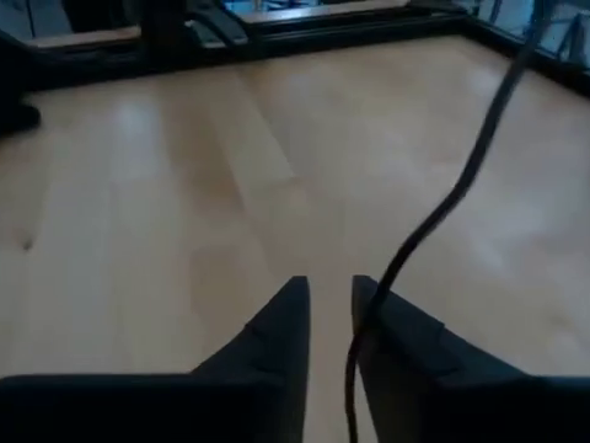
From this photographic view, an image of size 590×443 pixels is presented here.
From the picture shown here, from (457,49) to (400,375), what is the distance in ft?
1.623

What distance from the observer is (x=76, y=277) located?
8.74 inches

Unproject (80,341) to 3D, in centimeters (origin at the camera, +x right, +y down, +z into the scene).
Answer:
(-10.4, 5.8, 19.2)

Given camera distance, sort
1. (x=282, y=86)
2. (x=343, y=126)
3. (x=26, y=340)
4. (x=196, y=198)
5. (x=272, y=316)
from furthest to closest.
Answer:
(x=282, y=86), (x=343, y=126), (x=196, y=198), (x=26, y=340), (x=272, y=316)

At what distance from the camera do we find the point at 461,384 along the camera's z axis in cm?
5.4

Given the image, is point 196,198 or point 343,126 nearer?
point 196,198

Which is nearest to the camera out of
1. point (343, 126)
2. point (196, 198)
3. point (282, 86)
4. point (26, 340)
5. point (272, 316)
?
point (272, 316)

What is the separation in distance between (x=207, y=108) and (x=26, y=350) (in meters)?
0.248

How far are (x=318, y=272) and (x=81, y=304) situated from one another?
0.127 meters

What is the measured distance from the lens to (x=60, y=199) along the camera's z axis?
0.274 metres

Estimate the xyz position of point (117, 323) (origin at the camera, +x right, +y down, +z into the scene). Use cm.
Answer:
(-8.9, 5.1, 20.0)

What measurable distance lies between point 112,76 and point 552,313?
1.428 ft

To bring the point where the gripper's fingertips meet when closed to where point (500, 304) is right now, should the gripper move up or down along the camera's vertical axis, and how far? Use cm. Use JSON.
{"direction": "down", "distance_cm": 2.4}

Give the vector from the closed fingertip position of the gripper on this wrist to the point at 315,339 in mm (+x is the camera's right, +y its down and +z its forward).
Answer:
(0, 37, 83)

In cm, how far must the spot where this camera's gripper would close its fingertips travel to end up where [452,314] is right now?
11.9

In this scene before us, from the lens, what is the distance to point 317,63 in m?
0.447

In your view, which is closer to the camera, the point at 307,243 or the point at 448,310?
the point at 448,310

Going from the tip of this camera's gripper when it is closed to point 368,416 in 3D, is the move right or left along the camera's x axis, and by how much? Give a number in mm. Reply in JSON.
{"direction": "right", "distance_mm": 21}

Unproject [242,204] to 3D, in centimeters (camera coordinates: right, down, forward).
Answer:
(-3.5, -1.1, 26.7)

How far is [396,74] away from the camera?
42.1 cm

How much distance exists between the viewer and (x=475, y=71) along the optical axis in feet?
1.390

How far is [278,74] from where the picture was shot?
0.425 meters

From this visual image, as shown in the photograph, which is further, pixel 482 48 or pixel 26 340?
pixel 482 48

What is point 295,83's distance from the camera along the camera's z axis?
40.9 centimetres

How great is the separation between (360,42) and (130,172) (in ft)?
1.068

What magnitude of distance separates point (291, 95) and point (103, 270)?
0.800 feet

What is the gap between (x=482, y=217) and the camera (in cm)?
25.6
